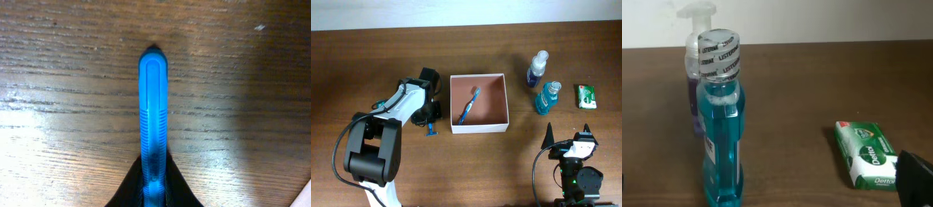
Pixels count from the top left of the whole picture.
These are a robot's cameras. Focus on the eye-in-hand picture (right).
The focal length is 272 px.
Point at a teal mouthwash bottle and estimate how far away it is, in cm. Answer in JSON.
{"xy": [718, 141], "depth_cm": 21.6}
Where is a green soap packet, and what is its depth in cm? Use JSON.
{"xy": [865, 154], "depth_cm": 29.1}
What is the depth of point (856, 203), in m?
0.275
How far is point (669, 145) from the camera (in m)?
0.346
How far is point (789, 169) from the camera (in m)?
0.314
